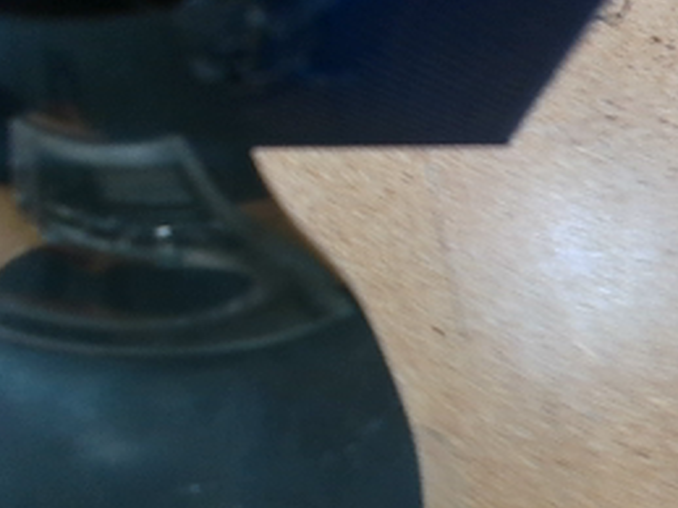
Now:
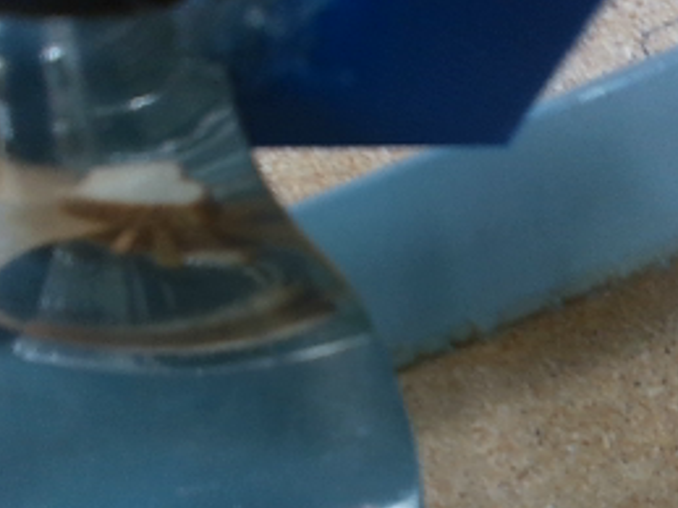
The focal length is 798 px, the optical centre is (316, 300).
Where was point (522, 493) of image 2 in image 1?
out of view
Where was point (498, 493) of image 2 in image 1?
out of view
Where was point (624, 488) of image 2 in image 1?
out of view
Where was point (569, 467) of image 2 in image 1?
out of view
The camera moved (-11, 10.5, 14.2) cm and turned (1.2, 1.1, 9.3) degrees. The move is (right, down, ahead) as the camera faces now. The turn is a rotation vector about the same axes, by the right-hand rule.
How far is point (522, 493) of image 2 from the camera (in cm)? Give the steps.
Same point in image 1: out of view, so can't triangulate
Depth ≈ 15.0 cm
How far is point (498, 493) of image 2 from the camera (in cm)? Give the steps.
Same point in image 1: out of view, so can't triangulate
Depth ≈ 15.1 cm
